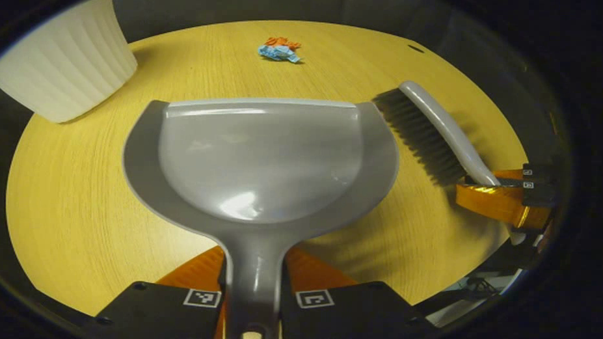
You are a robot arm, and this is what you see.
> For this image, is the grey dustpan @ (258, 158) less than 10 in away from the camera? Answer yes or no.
yes
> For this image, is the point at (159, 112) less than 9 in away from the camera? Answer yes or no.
yes
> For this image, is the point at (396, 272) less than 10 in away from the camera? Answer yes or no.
yes
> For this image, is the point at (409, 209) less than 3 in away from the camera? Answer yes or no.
no
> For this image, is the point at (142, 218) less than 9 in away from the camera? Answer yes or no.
yes
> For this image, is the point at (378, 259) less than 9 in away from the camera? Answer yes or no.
yes
